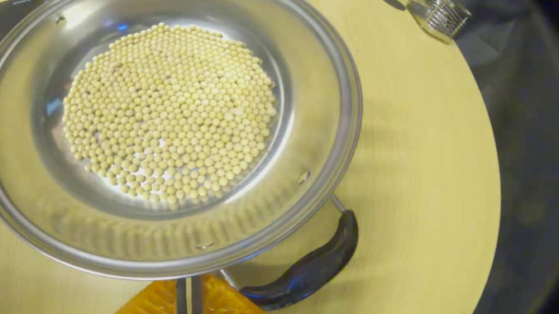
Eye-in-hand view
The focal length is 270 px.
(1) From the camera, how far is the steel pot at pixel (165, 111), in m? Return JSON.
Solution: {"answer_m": 0.189}
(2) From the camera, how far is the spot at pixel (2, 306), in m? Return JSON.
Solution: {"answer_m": 0.097}
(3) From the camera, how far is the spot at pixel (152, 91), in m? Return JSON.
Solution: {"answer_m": 0.191}
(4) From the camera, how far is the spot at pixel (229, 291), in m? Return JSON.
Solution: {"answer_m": 0.112}
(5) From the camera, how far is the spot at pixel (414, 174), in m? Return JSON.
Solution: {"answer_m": 0.257}
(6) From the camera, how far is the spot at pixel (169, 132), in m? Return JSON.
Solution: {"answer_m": 0.186}
